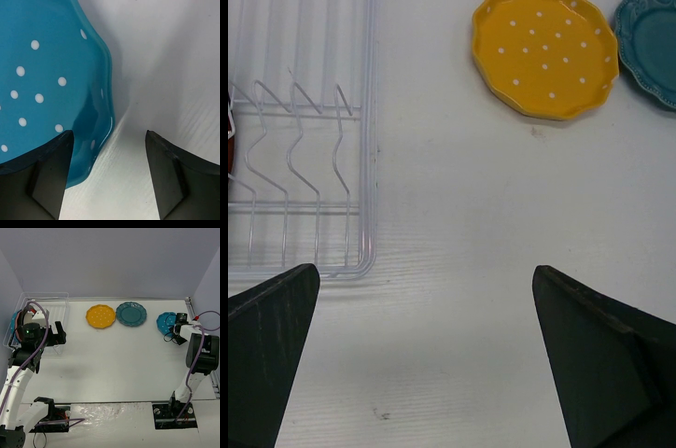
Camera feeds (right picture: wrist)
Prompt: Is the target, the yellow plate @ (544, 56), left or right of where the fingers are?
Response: That's right.

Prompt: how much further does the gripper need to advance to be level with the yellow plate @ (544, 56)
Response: About 37.5 centimeters.

